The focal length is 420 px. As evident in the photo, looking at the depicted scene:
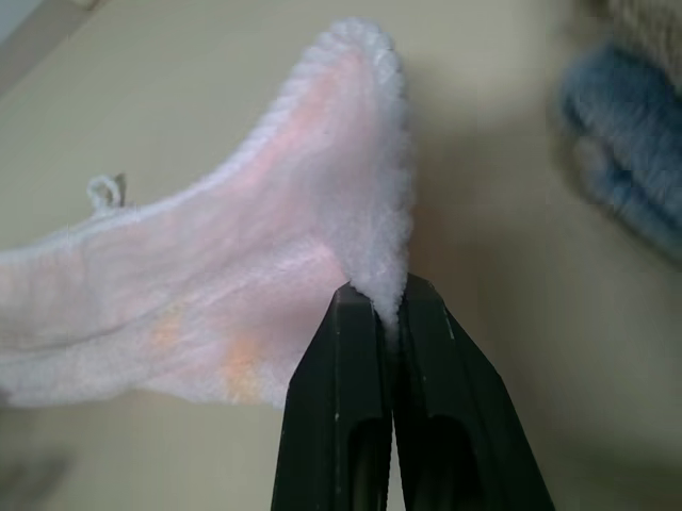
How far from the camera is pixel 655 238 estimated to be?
100 mm

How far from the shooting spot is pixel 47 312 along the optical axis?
0.719ft

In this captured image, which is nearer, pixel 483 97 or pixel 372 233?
pixel 372 233

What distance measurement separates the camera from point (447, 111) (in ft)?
0.454

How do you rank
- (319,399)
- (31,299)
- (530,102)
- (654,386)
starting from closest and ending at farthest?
(319,399) → (654,386) → (530,102) → (31,299)

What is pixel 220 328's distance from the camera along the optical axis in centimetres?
13.9

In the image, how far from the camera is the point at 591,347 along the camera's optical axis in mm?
101

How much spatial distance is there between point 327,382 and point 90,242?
19.8 centimetres

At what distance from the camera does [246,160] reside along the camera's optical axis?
160 millimetres

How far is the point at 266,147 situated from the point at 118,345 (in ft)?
0.353

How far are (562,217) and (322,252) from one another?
0.066 metres

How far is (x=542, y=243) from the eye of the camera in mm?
114

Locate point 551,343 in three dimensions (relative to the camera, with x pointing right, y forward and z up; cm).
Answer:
(5.5, 10.5, -2.2)

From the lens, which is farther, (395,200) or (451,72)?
(451,72)

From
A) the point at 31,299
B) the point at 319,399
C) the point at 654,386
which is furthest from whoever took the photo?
the point at 31,299

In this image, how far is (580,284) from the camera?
107 millimetres

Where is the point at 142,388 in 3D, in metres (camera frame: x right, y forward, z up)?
(-0.078, 0.169, -0.054)

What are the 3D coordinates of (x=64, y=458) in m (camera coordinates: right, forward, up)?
(-0.130, 0.200, -0.098)

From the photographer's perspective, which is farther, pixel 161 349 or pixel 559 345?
pixel 161 349

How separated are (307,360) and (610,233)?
0.285 ft

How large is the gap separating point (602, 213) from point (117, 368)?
18.6 cm

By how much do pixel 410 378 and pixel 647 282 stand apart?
2.86 inches

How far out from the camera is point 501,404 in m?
0.061
